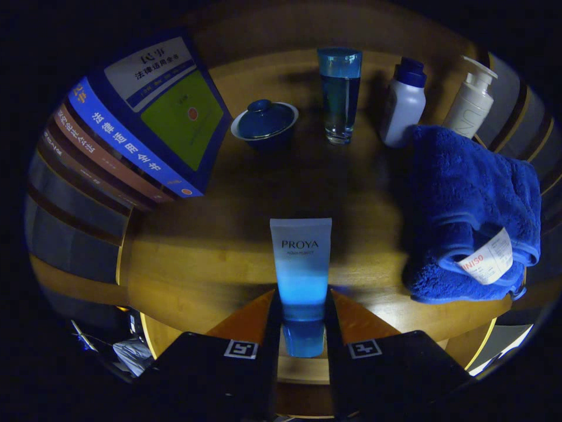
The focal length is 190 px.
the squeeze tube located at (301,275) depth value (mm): 103
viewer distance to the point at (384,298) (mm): 133
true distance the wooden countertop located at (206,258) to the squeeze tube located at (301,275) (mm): 125
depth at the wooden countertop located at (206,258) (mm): 187
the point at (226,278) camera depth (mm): 173
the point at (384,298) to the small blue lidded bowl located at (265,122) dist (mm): 223
